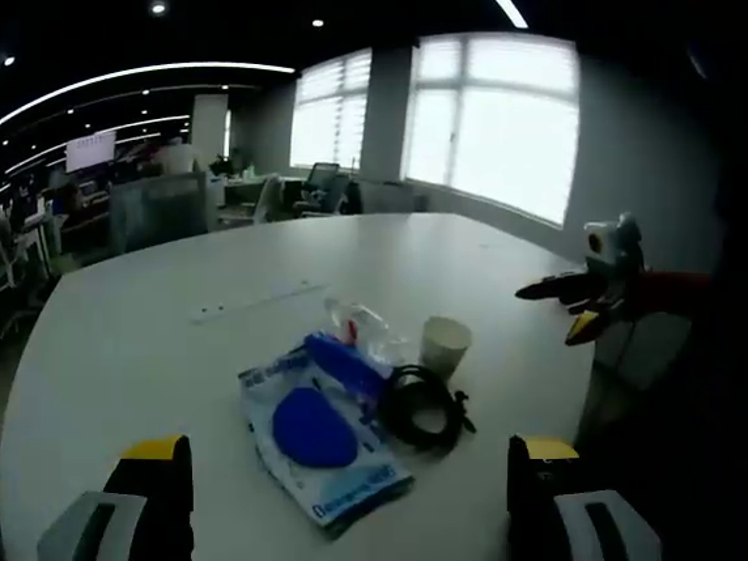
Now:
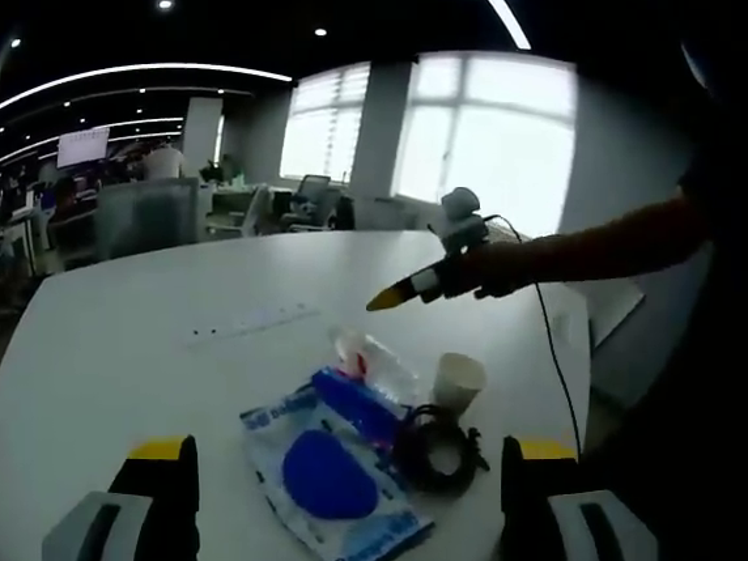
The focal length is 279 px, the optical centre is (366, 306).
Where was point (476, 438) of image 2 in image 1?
[463, 401]
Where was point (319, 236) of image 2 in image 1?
[327, 220]
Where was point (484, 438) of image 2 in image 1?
[471, 401]
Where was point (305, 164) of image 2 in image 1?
[314, 152]
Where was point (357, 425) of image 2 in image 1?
[344, 383]
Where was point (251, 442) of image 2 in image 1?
[246, 398]
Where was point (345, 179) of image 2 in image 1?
[355, 166]
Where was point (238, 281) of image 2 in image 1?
[245, 263]
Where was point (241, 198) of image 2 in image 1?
[252, 189]
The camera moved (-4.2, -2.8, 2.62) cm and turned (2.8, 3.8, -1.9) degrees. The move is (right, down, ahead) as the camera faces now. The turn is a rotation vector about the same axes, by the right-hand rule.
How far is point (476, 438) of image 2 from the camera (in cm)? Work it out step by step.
Match in image 1: (463, 401)
Lens distortion: too large to triangulate
Estimated depth ≈ 30.3 cm
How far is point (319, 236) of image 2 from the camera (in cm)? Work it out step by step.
Match in image 1: (327, 220)
Lens distortion: small
Corrected for the turn = (327, 220) rotated by (-2.8, -3.8, 1.9) degrees = (311, 232)
Parallax in x = 311 − 319 = -8 px, too small to triangulate
Estimated depth ≈ 96.1 cm
